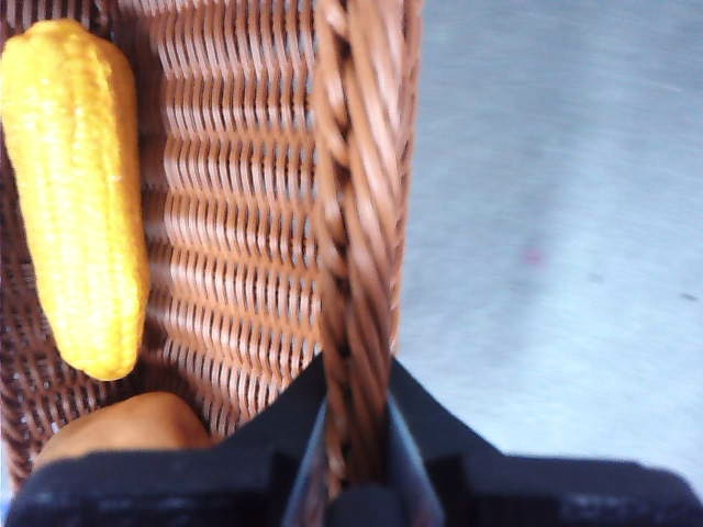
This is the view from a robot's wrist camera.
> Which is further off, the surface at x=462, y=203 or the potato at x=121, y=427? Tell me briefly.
The surface at x=462, y=203 is the farther one.
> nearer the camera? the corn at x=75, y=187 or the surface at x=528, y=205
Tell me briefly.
I'd say the corn at x=75, y=187.
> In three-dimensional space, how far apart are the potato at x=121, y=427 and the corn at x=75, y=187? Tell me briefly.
Looks like 9.5 centimetres.
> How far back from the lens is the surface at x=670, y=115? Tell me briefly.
Depth: 28.4 centimetres.
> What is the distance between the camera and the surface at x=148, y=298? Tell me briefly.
Its depth is about 21.5 centimetres.
